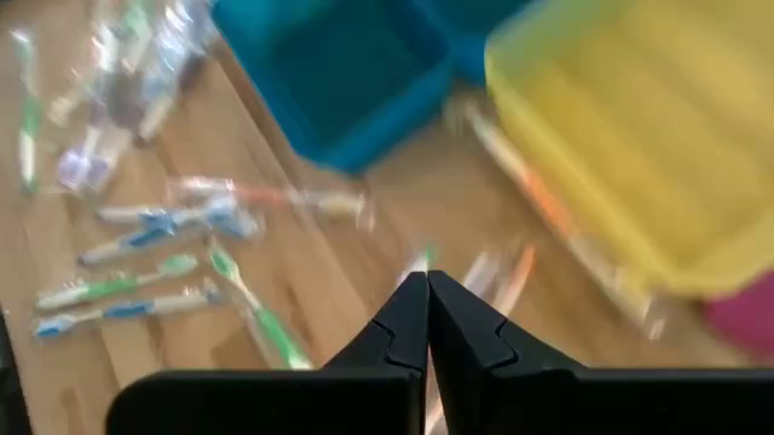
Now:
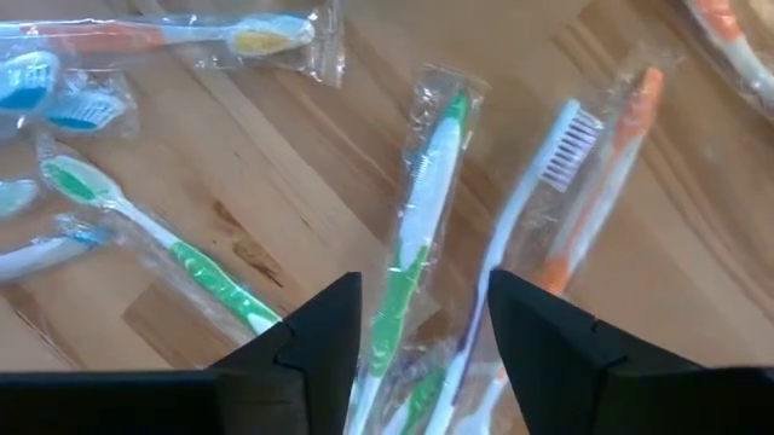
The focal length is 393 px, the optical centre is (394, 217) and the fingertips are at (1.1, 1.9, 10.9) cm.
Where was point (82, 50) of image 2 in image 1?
[250, 199]
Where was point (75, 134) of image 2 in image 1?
[228, 240]
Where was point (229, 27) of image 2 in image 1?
[322, 200]
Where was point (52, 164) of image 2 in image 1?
[213, 252]
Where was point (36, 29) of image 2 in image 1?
[231, 187]
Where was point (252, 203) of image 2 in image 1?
[307, 290]
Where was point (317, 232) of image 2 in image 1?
[338, 311]
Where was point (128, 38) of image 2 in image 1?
[273, 198]
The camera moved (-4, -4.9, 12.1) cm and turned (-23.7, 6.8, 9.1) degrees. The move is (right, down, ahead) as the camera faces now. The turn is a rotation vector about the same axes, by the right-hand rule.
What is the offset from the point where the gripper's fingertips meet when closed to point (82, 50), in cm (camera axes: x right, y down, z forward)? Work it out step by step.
In image 1: (250, 199)
Lens distortion: small
With the camera's turn undone = (250, 199) rotated by (23.7, -6.8, -9.1) degrees = (160, 50)
Shift in x = 160 - 82 = 78 px
Pixels from centre = 160 - 394 = -234 px
Depth = (focal length × move right - pixels from centre × move ahead) / shift = (393 × (-4) - (-234) × 12.1) / 78 = (-1572 - (-2831.4)) / 78 = 1259.4 / 78 = 16.1 cm
Right of the camera ≈ -13.0 cm
Down from the camera ≈ -7.0 cm
Offset = (right, down, depth) - fingertips = (-13.0, -7.0, 16.1) - (1.1, 1.9, 10.9) = (-14.1, -8.9, 5.2) cm
Is that point where the fingertips would close? no
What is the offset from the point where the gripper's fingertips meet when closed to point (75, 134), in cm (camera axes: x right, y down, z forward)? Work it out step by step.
In image 1: (228, 240)
Lens distortion: small
With the camera's turn undone = (228, 240) rotated by (23.7, -6.8, -9.1) degrees = (152, 102)
Shift in x = 152 - 75 = 77 px
Pixels from centre = 152 - 394 = -242 px
Depth = (focal length × move right - pixels from centre × move ahead) / shift = (393 × (-4) - (-242) × 12.1) / 77 = (-1572 - (-2928.2)) / 77 = 1356.2 / 77 = 17.6 cm
Right of the camera ≈ -14.5 cm
Down from the camera ≈ -3.8 cm
Offset = (right, down, depth) - fingertips = (-14.5, -3.8, 17.6) - (1.1, 1.9, 10.9) = (-15.6, -5.7, 6.7) cm
Is that point where the fingertips would close? no
